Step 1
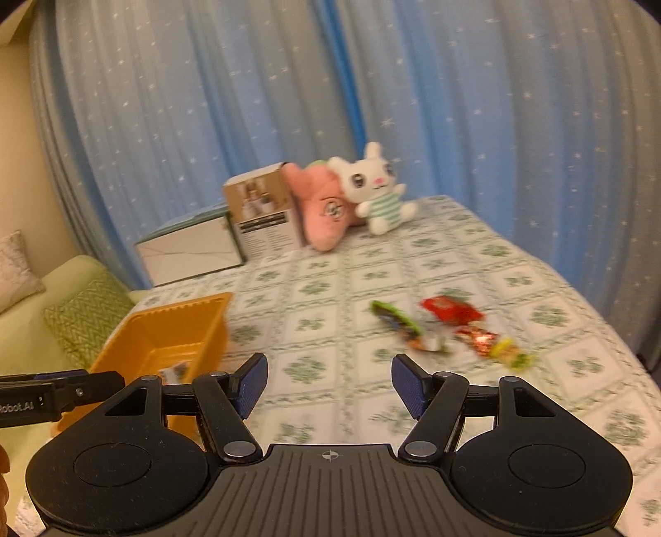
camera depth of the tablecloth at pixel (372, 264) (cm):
52.1
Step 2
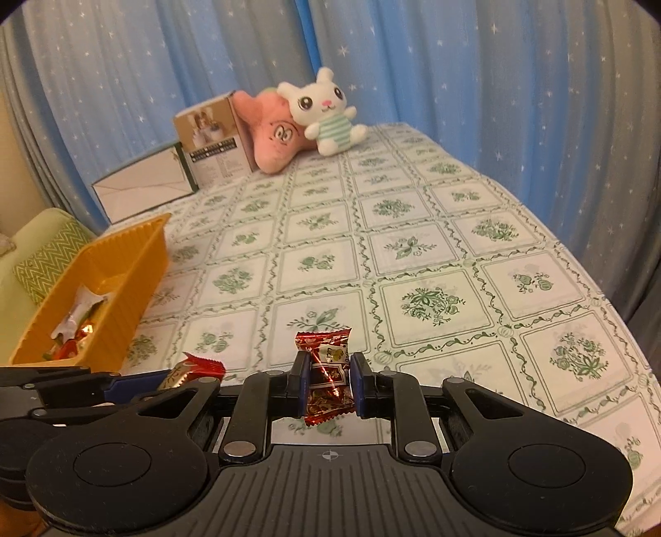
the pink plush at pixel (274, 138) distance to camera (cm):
56.8
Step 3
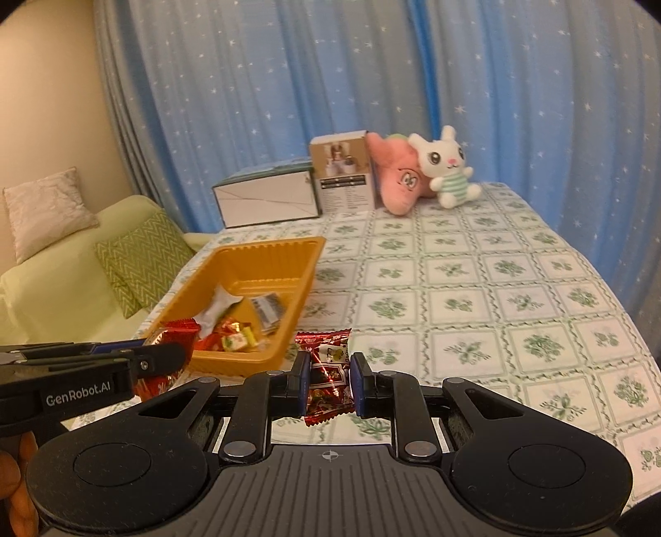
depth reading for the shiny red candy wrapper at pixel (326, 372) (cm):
13.6
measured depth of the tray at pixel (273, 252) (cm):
52.4
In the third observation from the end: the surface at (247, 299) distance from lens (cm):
52.6
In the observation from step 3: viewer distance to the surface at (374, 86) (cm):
78.3
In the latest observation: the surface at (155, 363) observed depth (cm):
15.3
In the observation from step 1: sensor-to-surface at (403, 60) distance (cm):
59.6
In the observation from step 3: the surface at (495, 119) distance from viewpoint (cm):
68.0
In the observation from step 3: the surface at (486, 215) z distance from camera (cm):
59.6
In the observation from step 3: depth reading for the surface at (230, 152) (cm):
114.9
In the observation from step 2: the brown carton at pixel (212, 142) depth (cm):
57.1
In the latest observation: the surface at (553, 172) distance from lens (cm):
70.8
